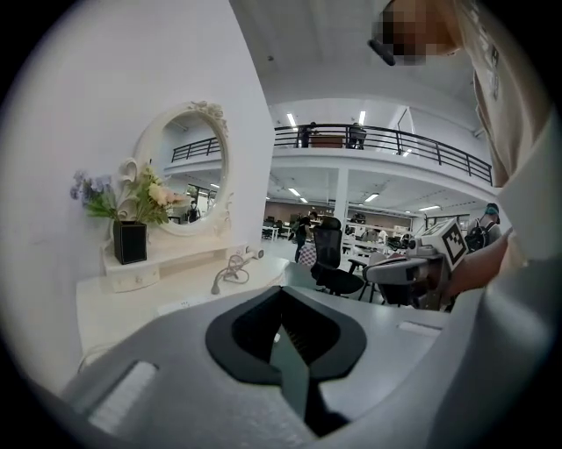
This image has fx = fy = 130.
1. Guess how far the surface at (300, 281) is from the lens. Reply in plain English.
The picture puts the surface at (300, 281) at a depth of 2.34 m.
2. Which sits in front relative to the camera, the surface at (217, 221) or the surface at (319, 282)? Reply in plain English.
Of the surface at (217, 221) and the surface at (319, 282), the camera is closer to the surface at (217, 221).
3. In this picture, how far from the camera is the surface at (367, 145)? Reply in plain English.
The distance between the camera and the surface at (367, 145) comes out to 2.84 m.
